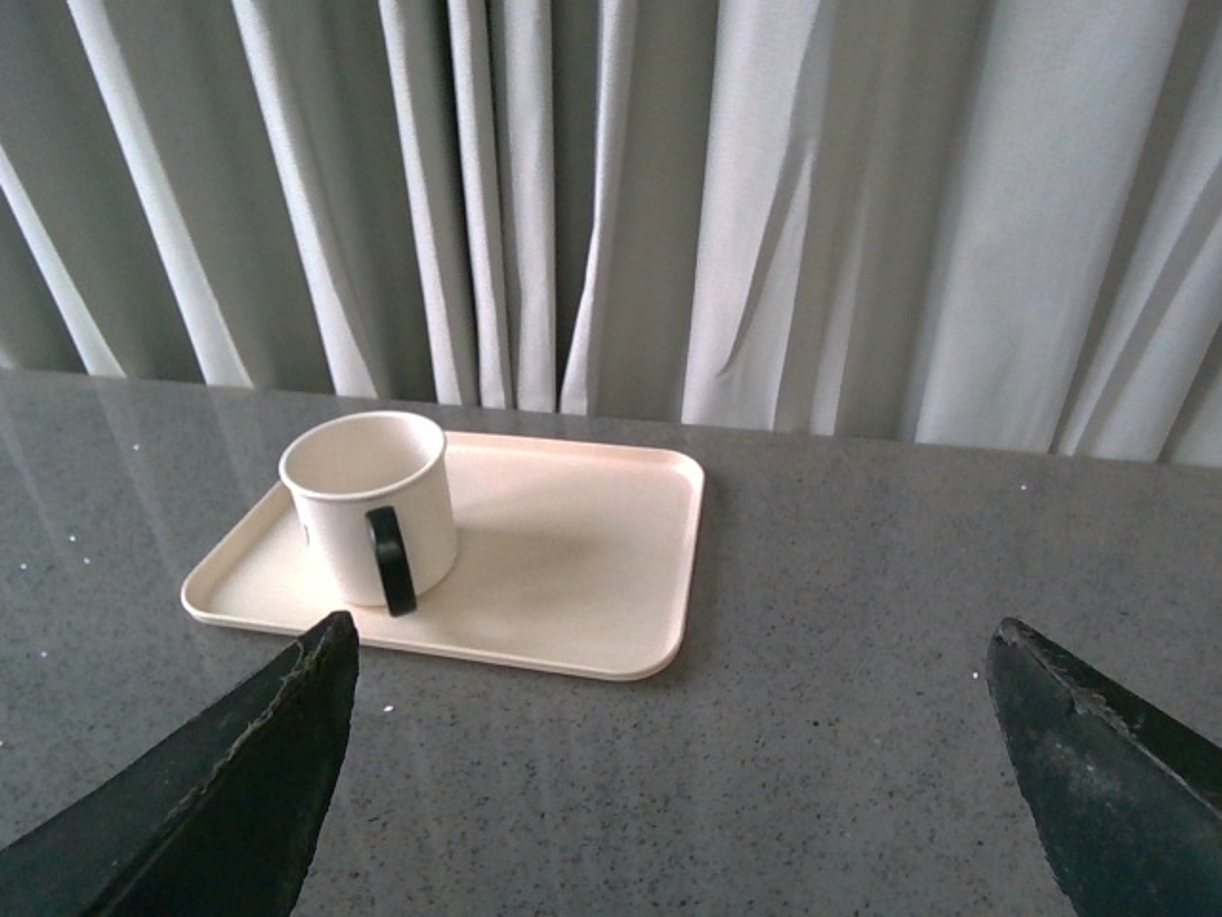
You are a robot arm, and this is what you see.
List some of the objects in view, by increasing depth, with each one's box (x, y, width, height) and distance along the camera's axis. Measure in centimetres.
white mug: [279, 411, 179, 204], 48.9 cm
cream tray: [181, 432, 524, 248], 49.5 cm
grey curtain: [0, 0, 1222, 464], 49.9 cm

